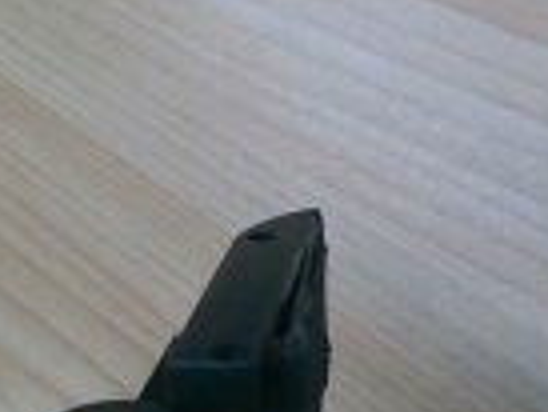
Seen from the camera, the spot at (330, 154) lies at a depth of 0.15 m.
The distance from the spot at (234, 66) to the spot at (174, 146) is 0.02 m.
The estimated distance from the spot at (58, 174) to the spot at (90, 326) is 0.03 m.
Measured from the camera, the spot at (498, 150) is 0.15 m away.
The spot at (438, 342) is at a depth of 0.13 m.
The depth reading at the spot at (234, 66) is 0.17 m.
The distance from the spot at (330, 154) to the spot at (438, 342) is 0.04 m.
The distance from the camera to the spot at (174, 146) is 0.16 m.
